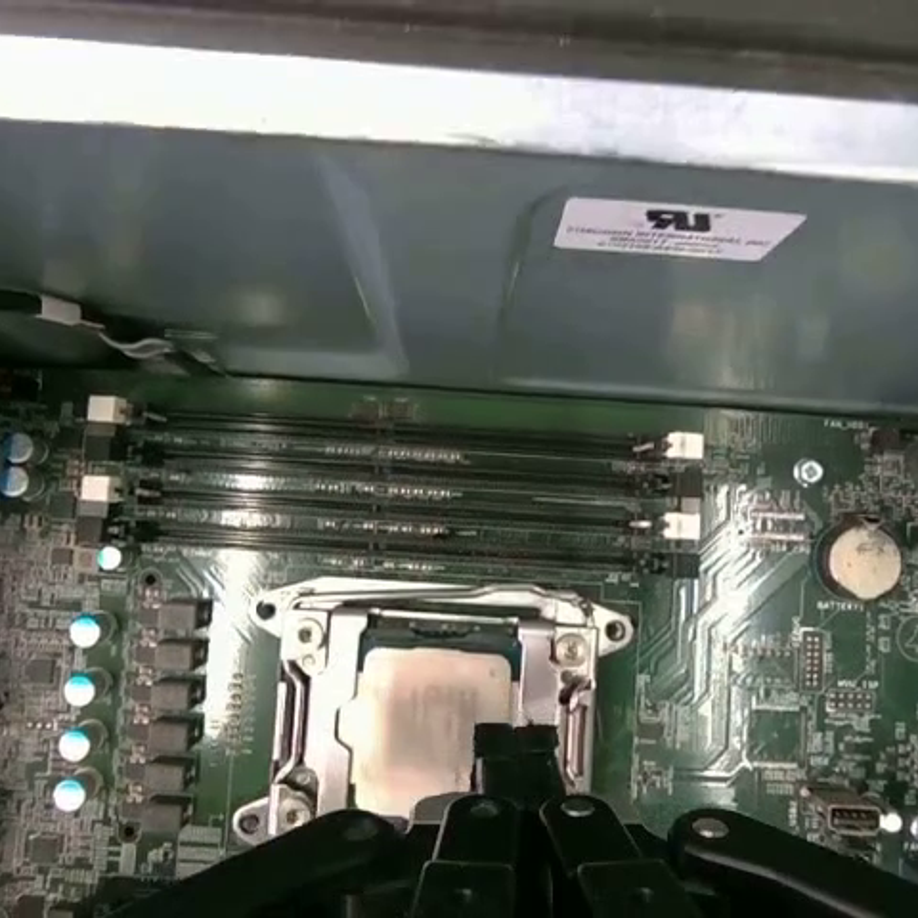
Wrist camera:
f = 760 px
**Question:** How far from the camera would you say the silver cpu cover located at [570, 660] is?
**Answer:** Depth: 19.8cm.

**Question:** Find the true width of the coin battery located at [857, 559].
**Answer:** Best guess: 2.4cm.

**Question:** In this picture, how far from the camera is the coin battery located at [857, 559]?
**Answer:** 20.3cm from the camera.

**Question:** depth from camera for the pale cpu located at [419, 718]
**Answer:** I'd say 19.4cm.

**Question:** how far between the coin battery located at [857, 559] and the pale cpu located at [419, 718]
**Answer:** Close to 12.4cm.

